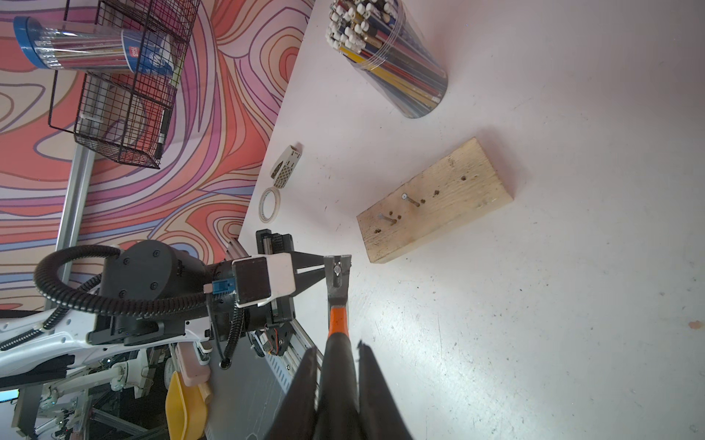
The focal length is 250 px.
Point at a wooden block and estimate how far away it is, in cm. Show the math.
Location: (459, 190)
Edge pixels: (365, 245), (493, 168)
Size in the image = √((493 - 365)² + (245 - 168)²) = 149 px
Actual size ≈ 19.9 cm
Depth = focal length · actual size / size in the image = 250 · 19.9 / 149 = 33.4 cm
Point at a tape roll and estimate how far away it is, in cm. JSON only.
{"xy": [273, 190], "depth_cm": 68.1}
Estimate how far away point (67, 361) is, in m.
0.351
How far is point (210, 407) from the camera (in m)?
0.732
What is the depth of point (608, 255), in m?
0.245
